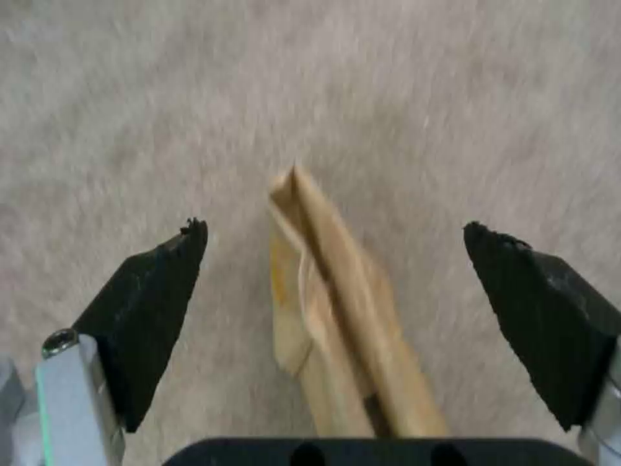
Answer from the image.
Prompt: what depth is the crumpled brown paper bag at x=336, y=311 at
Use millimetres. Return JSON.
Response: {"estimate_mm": 169}

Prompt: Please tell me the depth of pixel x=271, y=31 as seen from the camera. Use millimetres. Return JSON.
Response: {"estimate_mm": 282}

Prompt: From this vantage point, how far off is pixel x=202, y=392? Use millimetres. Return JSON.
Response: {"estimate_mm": 194}

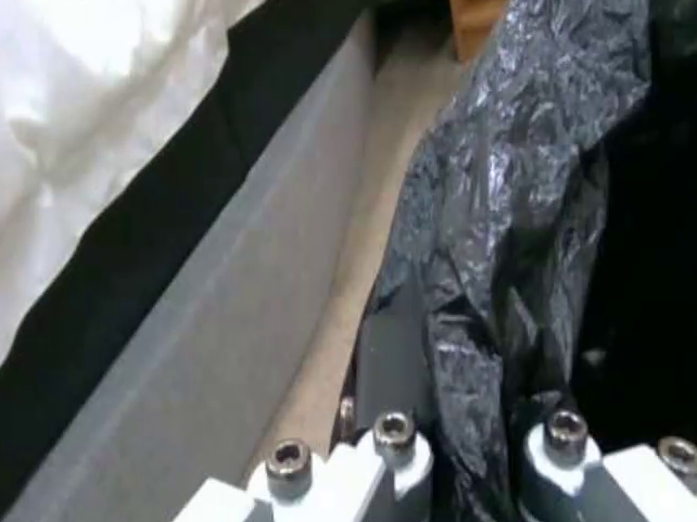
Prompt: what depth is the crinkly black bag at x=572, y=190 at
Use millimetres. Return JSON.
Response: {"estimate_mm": 116}

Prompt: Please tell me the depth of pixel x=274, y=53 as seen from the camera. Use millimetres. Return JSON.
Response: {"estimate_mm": 713}

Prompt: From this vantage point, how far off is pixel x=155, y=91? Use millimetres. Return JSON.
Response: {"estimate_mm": 466}

